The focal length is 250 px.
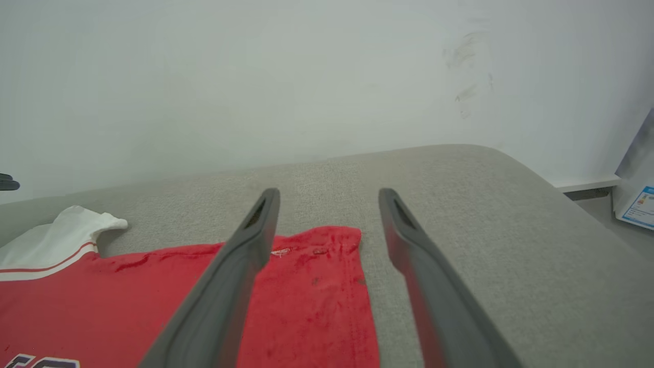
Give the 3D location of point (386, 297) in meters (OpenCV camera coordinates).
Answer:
(0.048, 0.093, 0.201)

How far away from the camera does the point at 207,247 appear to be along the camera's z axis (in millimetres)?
258

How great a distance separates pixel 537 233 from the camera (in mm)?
243

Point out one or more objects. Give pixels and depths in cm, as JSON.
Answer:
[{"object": "pale wall", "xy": [255, 76], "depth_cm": 50.9}]

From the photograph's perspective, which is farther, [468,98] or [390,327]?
[468,98]

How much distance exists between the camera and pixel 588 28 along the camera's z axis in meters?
0.48

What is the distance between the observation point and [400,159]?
38.9cm

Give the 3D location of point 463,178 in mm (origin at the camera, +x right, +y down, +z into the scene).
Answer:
(182, -5, 330)

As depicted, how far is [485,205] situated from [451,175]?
6.7 cm

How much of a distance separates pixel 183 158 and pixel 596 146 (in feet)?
3.49

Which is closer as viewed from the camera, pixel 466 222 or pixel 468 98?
pixel 466 222

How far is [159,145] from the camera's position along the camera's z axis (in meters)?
0.58

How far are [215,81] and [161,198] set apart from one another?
0.887ft

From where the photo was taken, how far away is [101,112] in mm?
534

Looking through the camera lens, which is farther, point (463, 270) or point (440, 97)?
point (440, 97)

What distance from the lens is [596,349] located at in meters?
0.16

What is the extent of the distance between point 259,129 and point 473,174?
43.4 cm

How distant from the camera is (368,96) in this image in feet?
1.77
